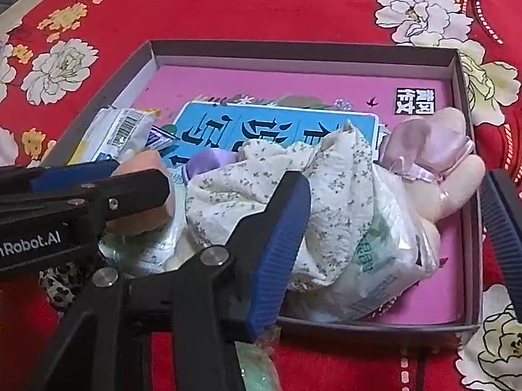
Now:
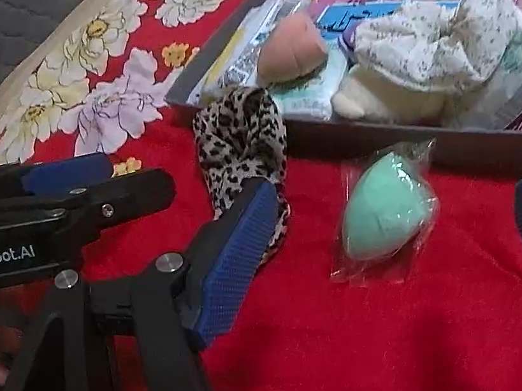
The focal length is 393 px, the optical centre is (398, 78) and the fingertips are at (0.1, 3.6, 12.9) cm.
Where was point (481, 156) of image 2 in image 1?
[339, 338]
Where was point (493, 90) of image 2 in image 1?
[343, 287]
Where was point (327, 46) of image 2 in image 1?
[172, 177]
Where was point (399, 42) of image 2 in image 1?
[233, 213]
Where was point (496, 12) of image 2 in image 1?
[346, 199]
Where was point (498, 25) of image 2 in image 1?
[349, 217]
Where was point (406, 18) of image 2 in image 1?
[246, 173]
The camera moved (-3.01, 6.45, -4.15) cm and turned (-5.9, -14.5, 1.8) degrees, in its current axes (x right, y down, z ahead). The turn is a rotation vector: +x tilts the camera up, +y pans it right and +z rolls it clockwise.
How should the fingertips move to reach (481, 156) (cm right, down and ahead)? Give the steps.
Same point in image 1: (339, 338)
Lens distortion: too large to triangulate
Estimated depth ≈ 20.9 cm
Right of the camera ≈ 4.5 cm
Down from the camera ≈ 4.3 cm
From the fingertips = (right, down, depth) - fingertips = (4.5, 4.3, 20.9) - (0.1, 3.6, 12.9) = (4.4, 0.7, 8.0) cm
If I closed now, would that point be between the fingertips? no
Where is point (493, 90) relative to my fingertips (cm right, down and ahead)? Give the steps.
Same point in image 1: (343, 287)
Lens distortion: too large to triangulate
Estimated depth ≈ 19.4 cm
Right of the camera = (x - centre x) · depth / focal length = (493 - 398) · 19.4 / 393 = 4.7 cm
Down from the camera = (y - centre y) · depth / focal length = (90 - 78) · 19.4 / 393 = 0.6 cm
From the fingertips = (right, down, depth) - fingertips = (4.7, 0.6, 19.4) - (0.1, 3.6, 12.9) = (4.6, -3.0, 6.5) cm
If I closed now, would that point be between the fingertips? no
